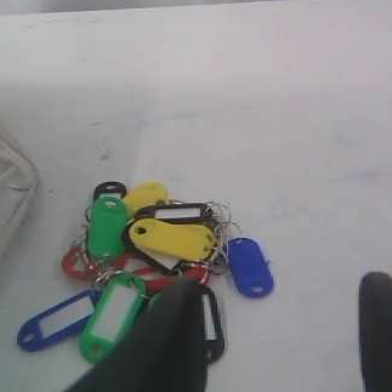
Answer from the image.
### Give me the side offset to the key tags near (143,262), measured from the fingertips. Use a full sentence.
The side-to-side move that centers the gripper on the key tags near (143,262) is 7.1 cm to the left.

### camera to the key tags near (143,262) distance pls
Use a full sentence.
The range from the camera to the key tags near (143,262) is 34.4 cm.

